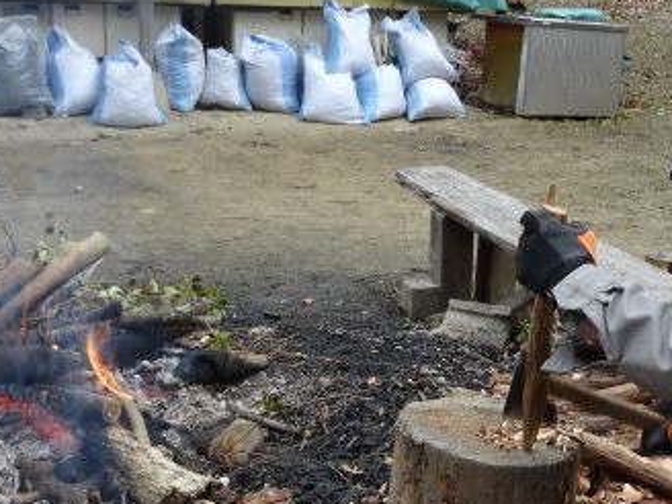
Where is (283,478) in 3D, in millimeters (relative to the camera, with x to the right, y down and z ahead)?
(-170, 764, 4172)

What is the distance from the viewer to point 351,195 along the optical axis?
355 inches

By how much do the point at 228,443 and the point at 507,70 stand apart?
29.5 ft

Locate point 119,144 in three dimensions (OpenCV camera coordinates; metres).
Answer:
(-1.85, -0.94, 10.74)

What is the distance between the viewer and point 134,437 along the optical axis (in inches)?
159

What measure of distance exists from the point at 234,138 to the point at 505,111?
316 cm

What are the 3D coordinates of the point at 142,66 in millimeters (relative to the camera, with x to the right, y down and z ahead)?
(-1799, -1749, 11610)

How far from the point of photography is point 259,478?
417 centimetres

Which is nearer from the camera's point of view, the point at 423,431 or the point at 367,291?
the point at 423,431

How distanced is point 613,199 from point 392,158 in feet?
7.39

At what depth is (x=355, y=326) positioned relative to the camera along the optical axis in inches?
230

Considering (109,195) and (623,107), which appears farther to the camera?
(623,107)

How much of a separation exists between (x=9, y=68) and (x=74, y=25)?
1.33 m

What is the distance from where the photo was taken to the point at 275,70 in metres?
12.3

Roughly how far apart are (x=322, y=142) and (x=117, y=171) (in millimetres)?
2179

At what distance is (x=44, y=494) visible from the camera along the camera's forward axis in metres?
3.97

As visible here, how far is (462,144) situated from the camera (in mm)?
11147

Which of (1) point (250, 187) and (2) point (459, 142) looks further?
(2) point (459, 142)

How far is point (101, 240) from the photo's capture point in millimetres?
5083

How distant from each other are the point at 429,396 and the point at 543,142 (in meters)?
6.79

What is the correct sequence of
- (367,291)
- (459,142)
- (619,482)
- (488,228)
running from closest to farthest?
(619,482) < (488,228) < (367,291) < (459,142)

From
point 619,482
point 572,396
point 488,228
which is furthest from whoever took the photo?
point 488,228

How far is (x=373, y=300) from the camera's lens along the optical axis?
633cm
